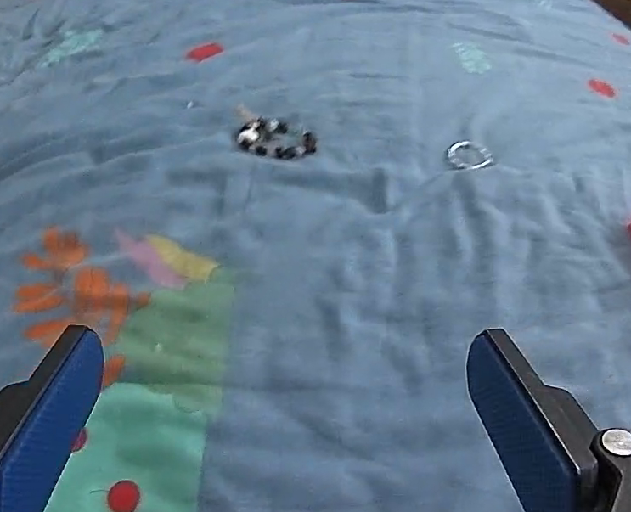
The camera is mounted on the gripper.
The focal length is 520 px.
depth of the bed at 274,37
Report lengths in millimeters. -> Depth: 623mm.
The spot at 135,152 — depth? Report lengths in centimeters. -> The camera is 44.6cm from the spot at 135,152.
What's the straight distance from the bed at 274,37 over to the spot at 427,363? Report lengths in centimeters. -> They're about 46.7cm apart.
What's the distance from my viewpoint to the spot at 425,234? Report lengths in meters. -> 0.413m or so.
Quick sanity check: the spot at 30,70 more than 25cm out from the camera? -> Yes.
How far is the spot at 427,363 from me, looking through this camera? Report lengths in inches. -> It's roughly 13.3in from the lens.
